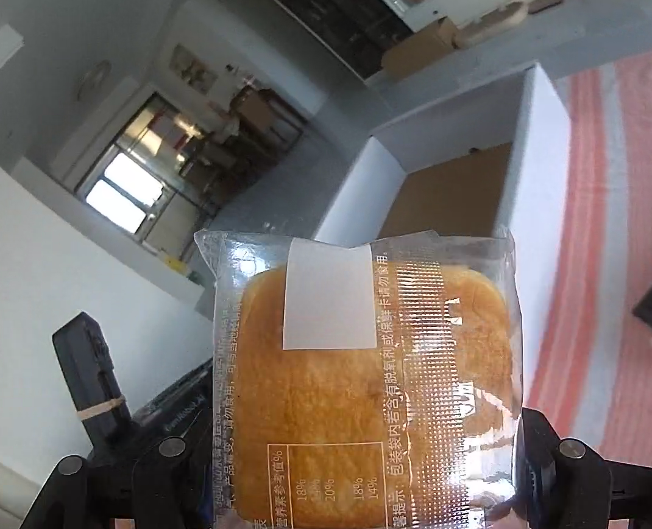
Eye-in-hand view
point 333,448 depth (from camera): 3 inches
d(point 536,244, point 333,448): 11 inches
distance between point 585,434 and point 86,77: 184 inches
